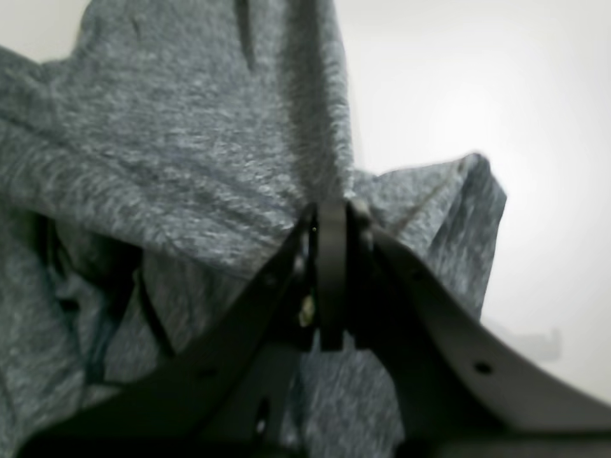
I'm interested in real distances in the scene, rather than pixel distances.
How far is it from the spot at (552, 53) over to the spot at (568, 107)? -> roughly 3.8 centimetres
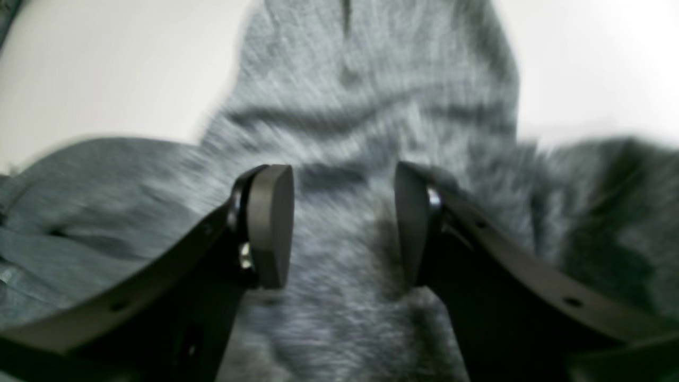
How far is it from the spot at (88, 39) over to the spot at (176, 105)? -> roughly 18.2 centimetres
